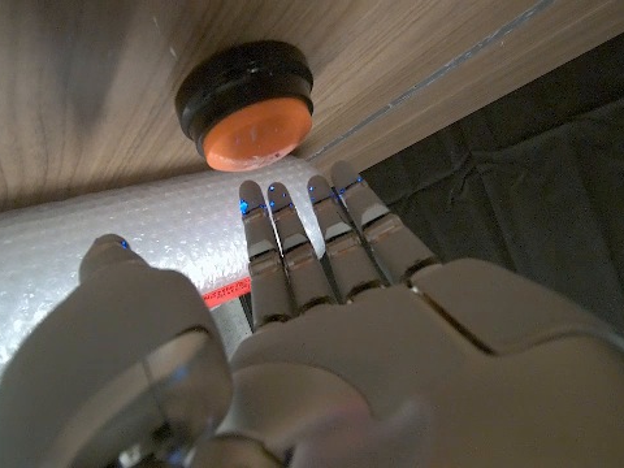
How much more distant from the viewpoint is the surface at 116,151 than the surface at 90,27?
8 cm
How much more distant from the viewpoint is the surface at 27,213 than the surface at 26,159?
3 cm
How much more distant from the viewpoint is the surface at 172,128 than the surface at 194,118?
3 cm
